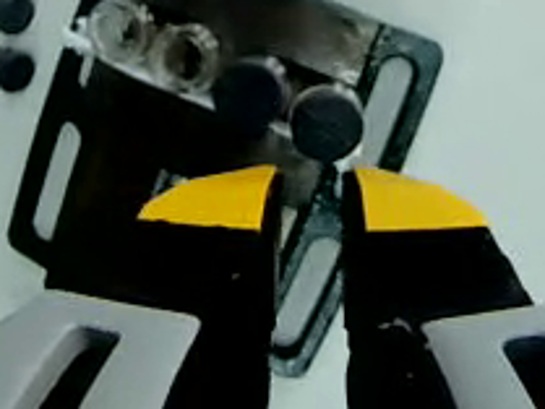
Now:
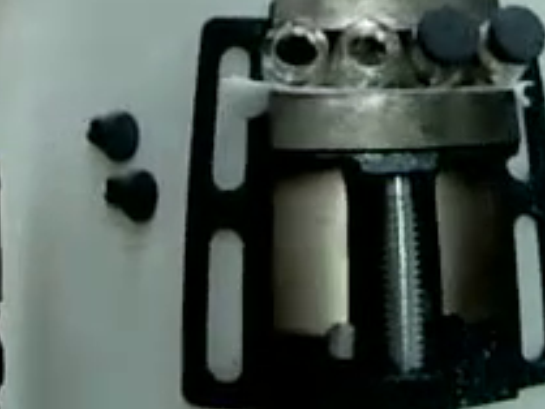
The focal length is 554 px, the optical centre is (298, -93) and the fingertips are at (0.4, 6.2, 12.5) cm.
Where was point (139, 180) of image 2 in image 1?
[17, 62]
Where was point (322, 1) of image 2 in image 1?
out of view
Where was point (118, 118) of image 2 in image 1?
out of view
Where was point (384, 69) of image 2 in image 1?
[196, 82]
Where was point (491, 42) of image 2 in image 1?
[293, 124]
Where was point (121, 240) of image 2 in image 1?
out of view
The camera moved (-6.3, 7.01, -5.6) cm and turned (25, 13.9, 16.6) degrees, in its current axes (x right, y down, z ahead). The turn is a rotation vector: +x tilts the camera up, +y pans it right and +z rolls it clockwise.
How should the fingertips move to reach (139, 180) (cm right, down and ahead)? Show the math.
Same point in image 1: (17, 62)
Lens distortion: significant, but it mostly cancels in the depth
With the camera's turn undone = (17, 62) rotated by (-25, -13.9, -16.6) degrees = (-188, 617)
Shift in y = 617 - 180 = 437 px
Pixels from centre = 617 - (-93) = 710 px
Depth = (focal length * move down - pixels from centre * move ahead) / shift = (554 * 7.01 - 710 * (-5.6)) / 437 = (3883.54 - (-3976)) / 437 = 7859.54 / 437 = 18.0 cm
Right of the camera: about -5.9 cm
Down from the camera: about 10.1 cm
From the fingertips = (right, down, depth) - fingertips = (-5.9, 10.1, 18.0) - (0.4, 6.2, 12.5) = (-6.3, 3.9, 5.5) cm
Between the fingers? no
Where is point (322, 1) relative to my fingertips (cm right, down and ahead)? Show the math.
Same point in image 1: out of view, so can't triangulate
Depth: about 18.3 cm
Right of the camera = (x - centre x) * depth / focal length = (322 - 298) * 18.3 / 554 = 0.8 cm
Down from the camera = (y - centre y) * depth / focal length = (1 - (-93)) * 18.3 / 554 = 3.1 cm
From the fingertips = (right, down, depth) - fingertips = (0.8, 3.1, 18.3) - (0.4, 6.2, 12.5) = (0.4, -3.1, 5.8) cm
Between the fingers? no
